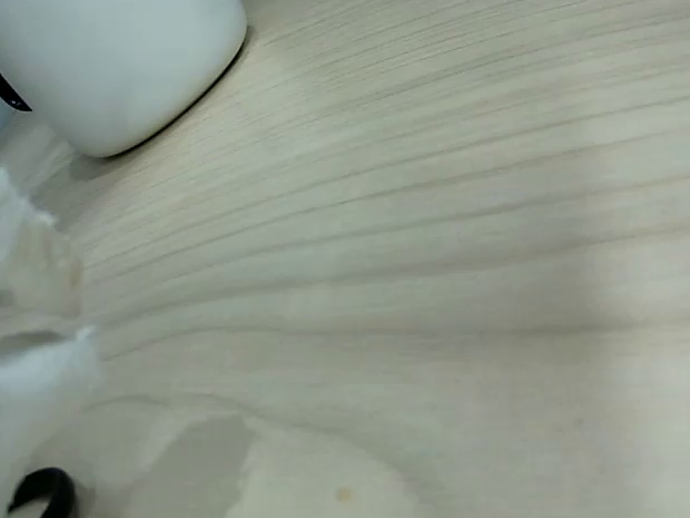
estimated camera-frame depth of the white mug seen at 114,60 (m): 0.170
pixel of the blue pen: Not found
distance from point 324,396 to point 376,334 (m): 0.011
